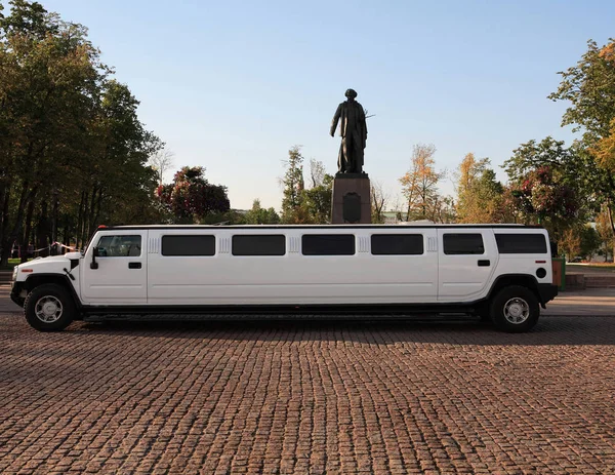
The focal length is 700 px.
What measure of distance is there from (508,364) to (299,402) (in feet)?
11.5

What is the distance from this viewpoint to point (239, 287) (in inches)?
493

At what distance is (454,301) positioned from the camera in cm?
1266

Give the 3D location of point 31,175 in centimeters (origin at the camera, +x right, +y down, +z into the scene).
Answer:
(-1236, -275, 3141)

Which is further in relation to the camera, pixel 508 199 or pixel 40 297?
pixel 508 199

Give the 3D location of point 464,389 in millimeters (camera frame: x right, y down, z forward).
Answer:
(1694, 1633, 7559)

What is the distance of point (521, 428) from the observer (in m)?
5.99

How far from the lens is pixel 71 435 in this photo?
5.76 metres

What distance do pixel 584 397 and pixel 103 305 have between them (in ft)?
27.8

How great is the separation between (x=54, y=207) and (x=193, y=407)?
34613 mm

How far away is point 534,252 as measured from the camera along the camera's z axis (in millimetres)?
12672

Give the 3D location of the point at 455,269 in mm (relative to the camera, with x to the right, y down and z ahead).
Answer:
(2667, 572, 12641)

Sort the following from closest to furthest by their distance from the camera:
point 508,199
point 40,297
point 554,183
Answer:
point 40,297 → point 554,183 → point 508,199

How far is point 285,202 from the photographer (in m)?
76.0

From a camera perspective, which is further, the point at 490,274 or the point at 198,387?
the point at 490,274

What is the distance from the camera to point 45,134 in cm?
3155

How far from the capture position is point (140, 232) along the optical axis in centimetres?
1274

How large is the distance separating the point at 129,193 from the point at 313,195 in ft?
108

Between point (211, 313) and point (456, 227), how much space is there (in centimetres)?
473

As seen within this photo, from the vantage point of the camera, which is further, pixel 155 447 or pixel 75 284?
pixel 75 284

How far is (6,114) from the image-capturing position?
100 feet

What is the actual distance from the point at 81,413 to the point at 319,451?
247cm

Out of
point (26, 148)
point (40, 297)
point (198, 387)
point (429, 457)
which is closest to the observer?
point (429, 457)
